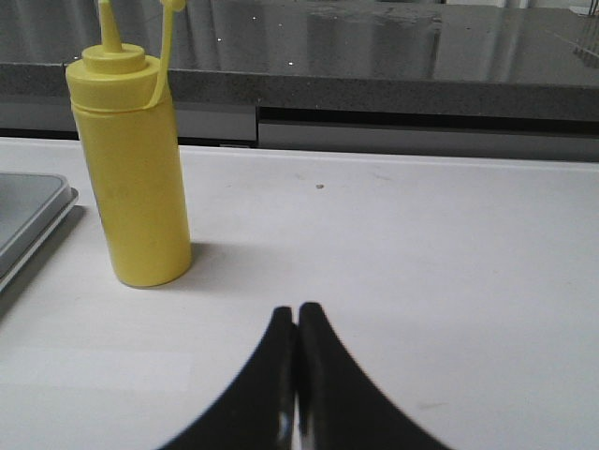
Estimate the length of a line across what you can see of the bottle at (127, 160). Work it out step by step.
True size ≈ 17.5 cm
Edges: (125, 43), (131, 285)
Size in pixels = sqrt((131 - 125)^2 + (285 - 43)^2) = 242 px
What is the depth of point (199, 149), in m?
0.582
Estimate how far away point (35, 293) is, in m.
0.353
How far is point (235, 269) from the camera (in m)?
0.383
